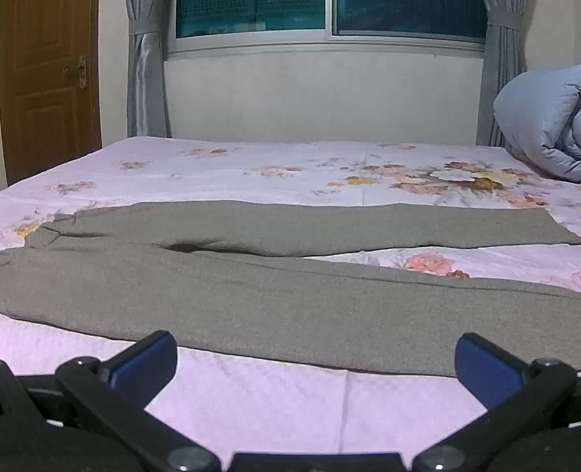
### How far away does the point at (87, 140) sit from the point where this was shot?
87.5 in, roughly.

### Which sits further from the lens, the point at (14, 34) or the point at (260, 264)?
The point at (14, 34) is more distant.

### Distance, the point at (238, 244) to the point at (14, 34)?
Best guess: 102.0 in.

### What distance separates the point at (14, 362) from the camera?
The camera is 13.0 in from the point at (14, 362).

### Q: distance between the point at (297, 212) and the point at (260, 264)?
Roughly 7.8 in.

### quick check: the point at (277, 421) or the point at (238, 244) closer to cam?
The point at (277, 421) is closer.

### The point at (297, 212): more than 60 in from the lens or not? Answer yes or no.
No

